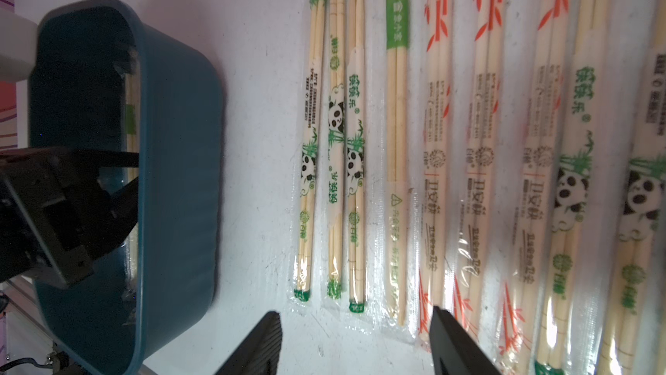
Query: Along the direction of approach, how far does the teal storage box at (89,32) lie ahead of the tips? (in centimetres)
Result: 16.1 centimetres
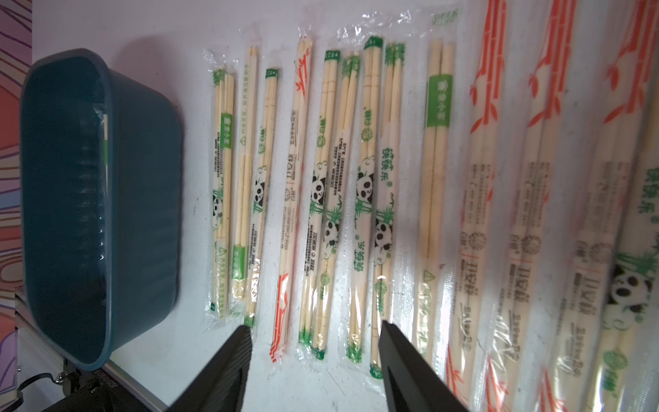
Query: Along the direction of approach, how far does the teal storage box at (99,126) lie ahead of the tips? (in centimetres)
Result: 22.9 centimetres
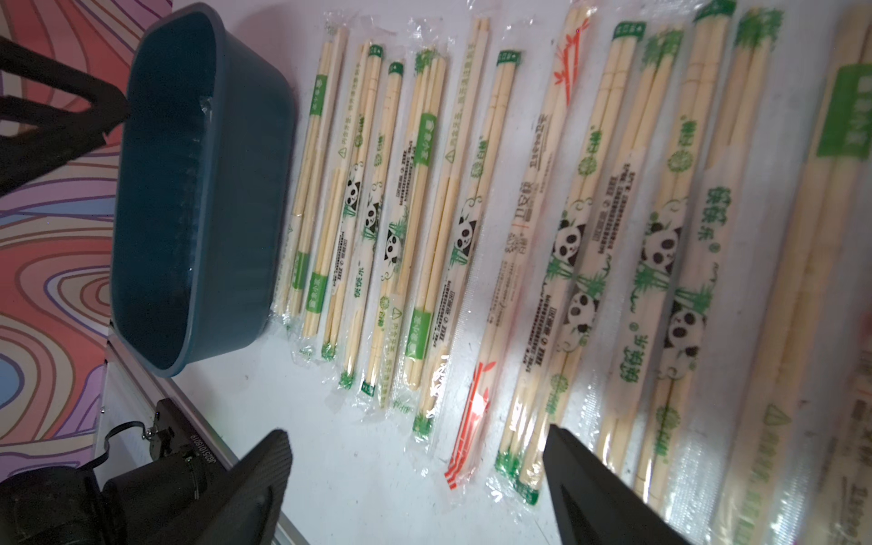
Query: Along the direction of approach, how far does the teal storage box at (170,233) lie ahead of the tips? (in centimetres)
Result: 23.0 centimetres
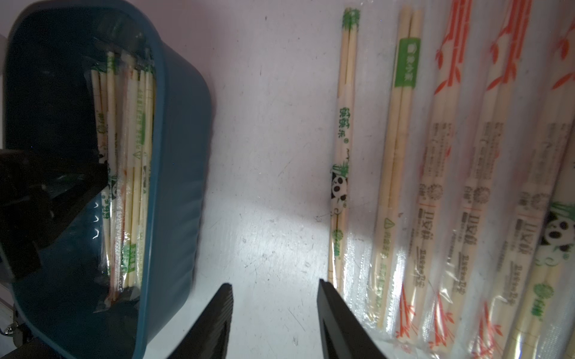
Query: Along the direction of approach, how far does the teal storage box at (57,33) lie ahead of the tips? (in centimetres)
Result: 12.2 centimetres
